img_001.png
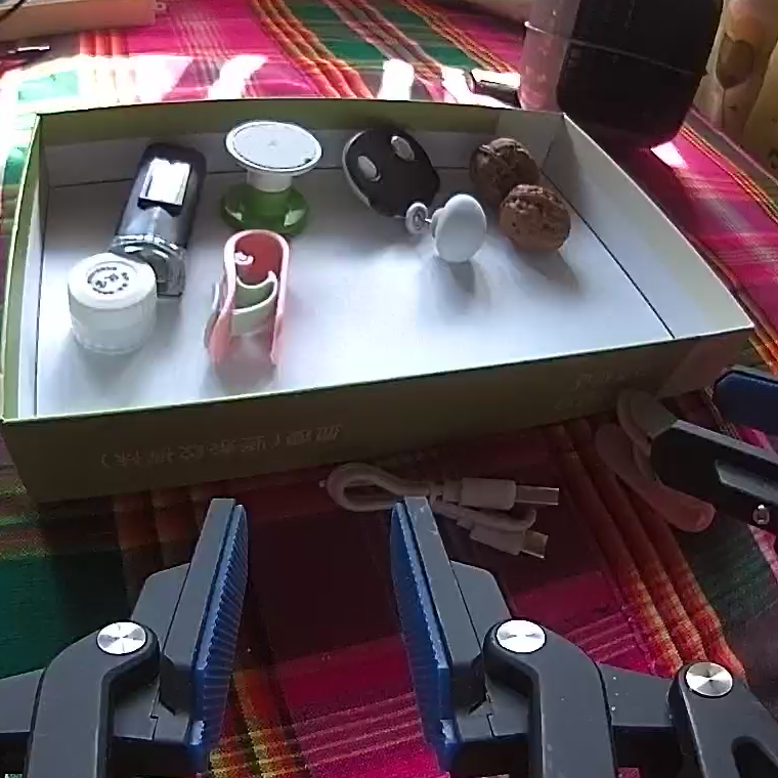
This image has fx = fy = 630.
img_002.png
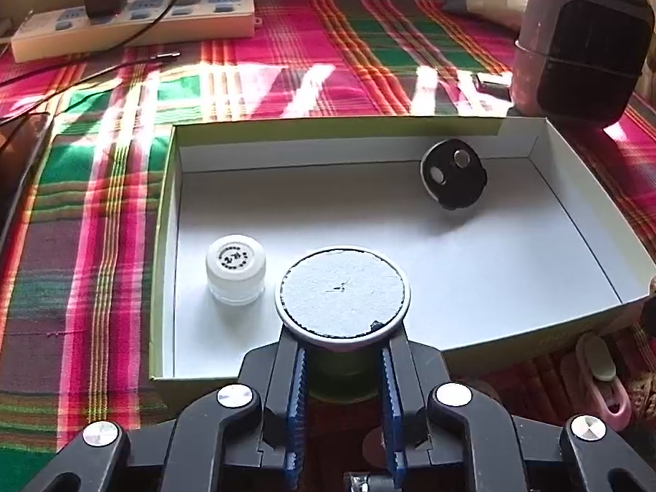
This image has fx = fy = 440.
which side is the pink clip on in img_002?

right

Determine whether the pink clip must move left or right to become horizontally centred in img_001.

right

